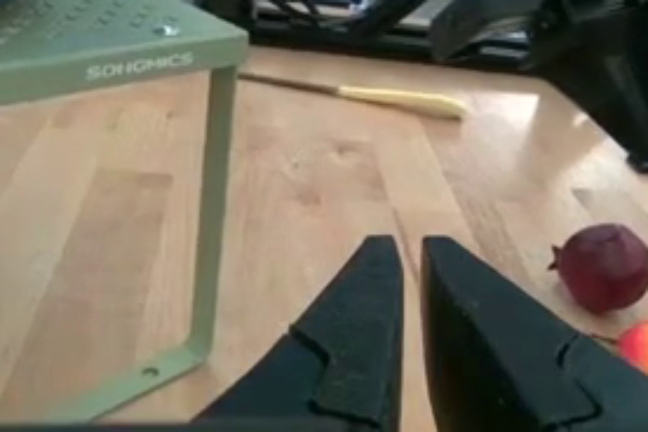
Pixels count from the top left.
Ignore everything else; how wide is the dark red ball seen at (602, 261)?
around 45mm
